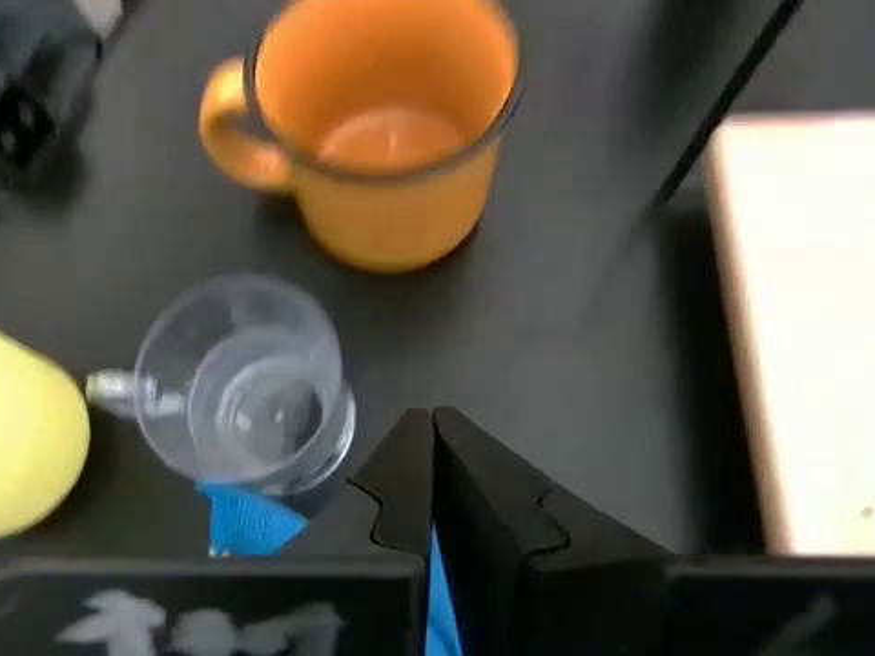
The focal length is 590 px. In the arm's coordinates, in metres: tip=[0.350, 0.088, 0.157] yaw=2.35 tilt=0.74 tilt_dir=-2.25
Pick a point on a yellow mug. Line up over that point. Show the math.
Yellow mug: pixel (374, 81)
Going straight down, the gripper lands at: (432, 508)
Gap right in the image ≈ -0.020 m
Gap up in the image ≈ 0.194 m
Image right, in the arm's axes = (cos(yaw), sin(yaw)) = (cos(2.35), sin(2.35)) = (-0.703, 0.711)
Image up, in the arm's axes = (-sin(yaw), cos(yaw)) = (-0.711, -0.703)
Move = gap right * image right + gap up * image up = -0.020 * (-0.703, 0.711) + 0.194 * (-0.711, -0.703) = (-0.124, -0.151) m
Target = tip + move = (0.350, 0.088) + (-0.124, -0.151) = (0.226, -0.063) m
Length of the move = sqrt((-0.124)^2 + (-0.151)^2) = 0.195 m
Lined up before moving (within 0.02 m)? 0.195 >= 0.02, so no
